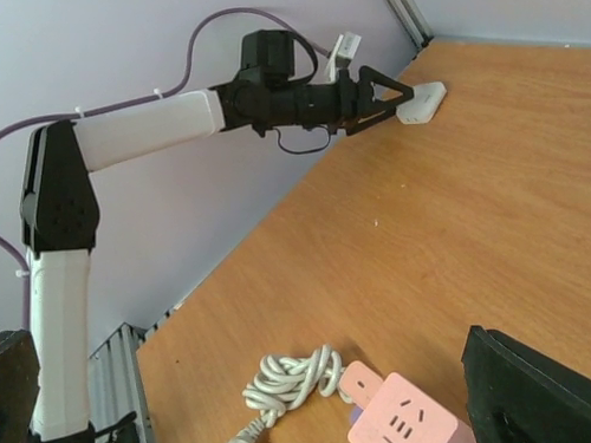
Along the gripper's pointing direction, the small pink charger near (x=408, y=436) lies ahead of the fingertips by 13.0cm.
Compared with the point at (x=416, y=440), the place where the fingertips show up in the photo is higher.
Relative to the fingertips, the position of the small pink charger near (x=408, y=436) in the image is lower.
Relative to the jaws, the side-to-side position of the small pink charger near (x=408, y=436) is 10.4cm right.
